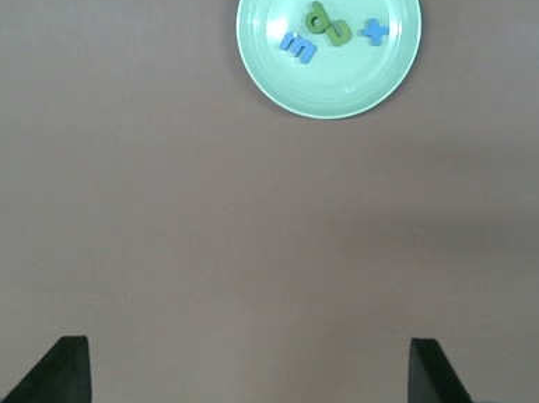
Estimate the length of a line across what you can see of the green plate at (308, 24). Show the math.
True size: about 19.9 cm
Endpoints: (237, 24), (420, 24)
Size in the image = 420 - 237 = 183 px
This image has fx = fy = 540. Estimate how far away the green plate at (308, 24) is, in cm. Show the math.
Depth = focal length * true size / size in the image = 540 * 19.9 / 183 = 58.7 cm
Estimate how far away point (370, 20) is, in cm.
60.3
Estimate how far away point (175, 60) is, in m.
0.63
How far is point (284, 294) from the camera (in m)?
0.67
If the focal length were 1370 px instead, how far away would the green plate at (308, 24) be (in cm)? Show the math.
Depth = focal length * true size / size in the image = 1370 * 19.9 / 183 = 149.0 cm
